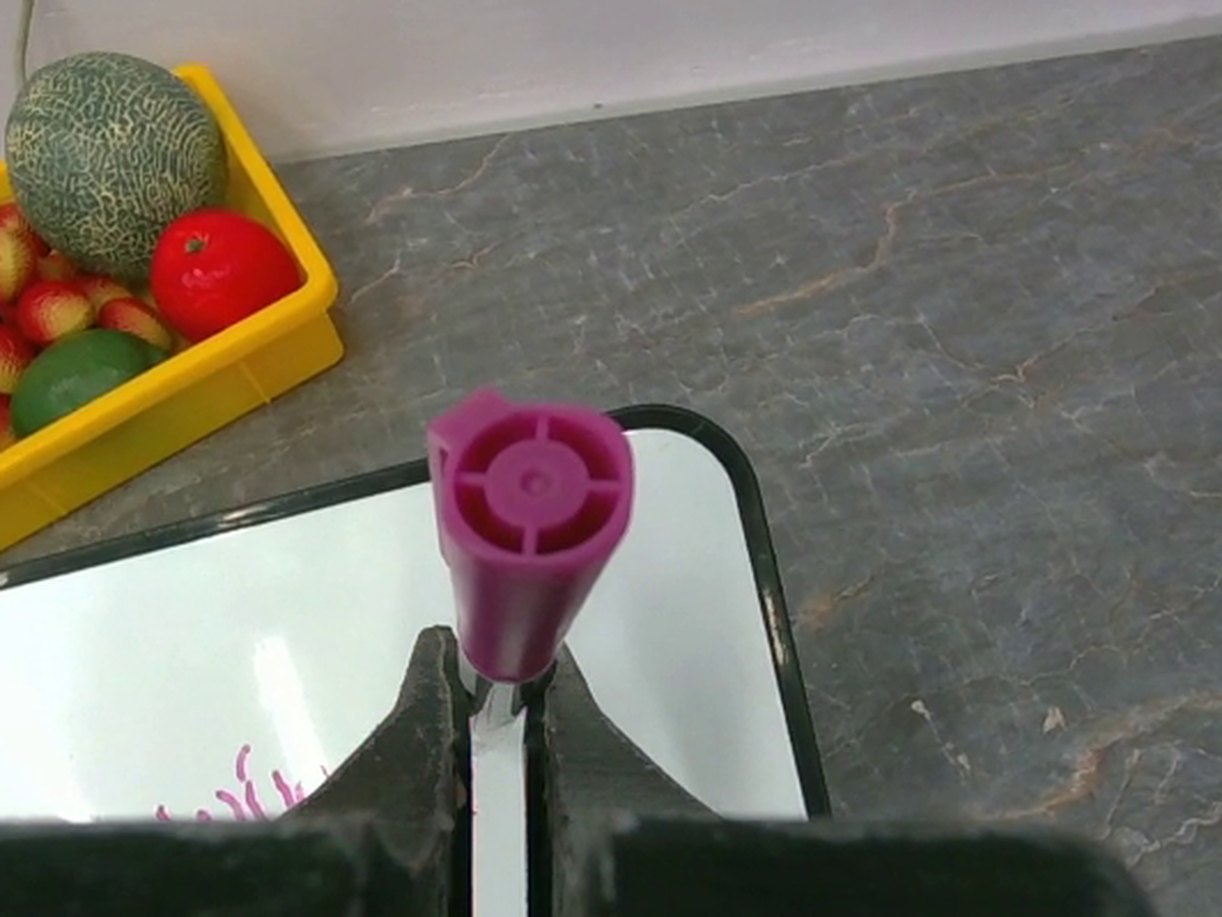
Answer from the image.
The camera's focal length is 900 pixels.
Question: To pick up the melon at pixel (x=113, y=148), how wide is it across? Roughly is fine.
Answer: A grasp on the melon at pixel (x=113, y=148) requires a jaw opening of about 114 mm.

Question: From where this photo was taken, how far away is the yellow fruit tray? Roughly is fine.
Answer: The distance between the lens and the yellow fruit tray is 459 mm.

